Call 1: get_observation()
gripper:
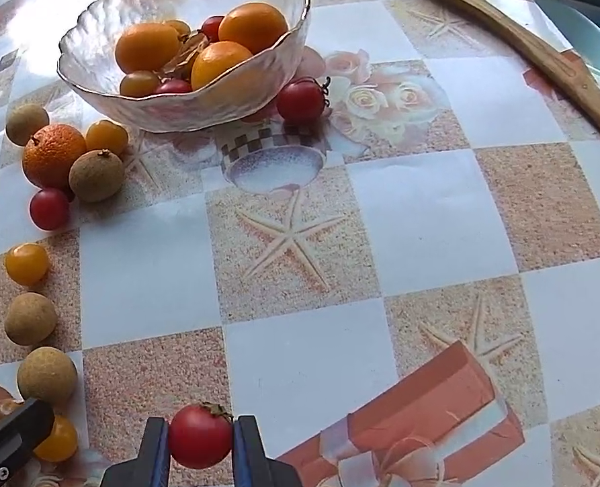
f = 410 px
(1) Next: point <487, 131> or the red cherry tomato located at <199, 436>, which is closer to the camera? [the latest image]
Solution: The red cherry tomato located at <199, 436>
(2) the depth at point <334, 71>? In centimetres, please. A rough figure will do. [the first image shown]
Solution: 21 centimetres
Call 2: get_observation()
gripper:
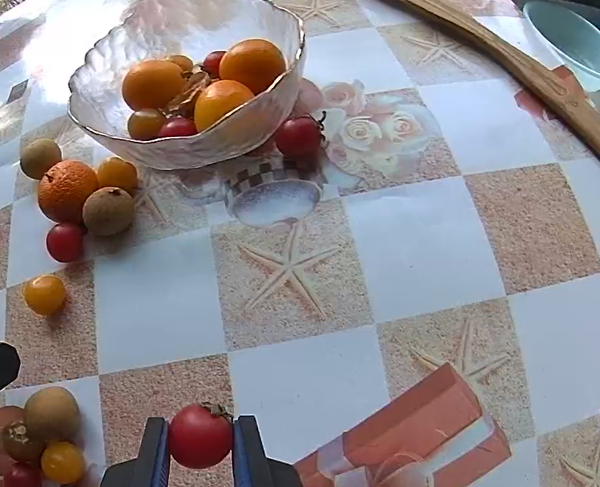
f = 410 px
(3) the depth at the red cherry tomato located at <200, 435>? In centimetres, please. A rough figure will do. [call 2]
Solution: 10 centimetres
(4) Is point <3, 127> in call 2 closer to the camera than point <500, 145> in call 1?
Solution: No
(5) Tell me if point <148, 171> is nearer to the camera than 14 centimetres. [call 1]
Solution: No
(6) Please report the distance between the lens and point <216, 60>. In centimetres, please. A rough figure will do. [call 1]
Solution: 18 centimetres
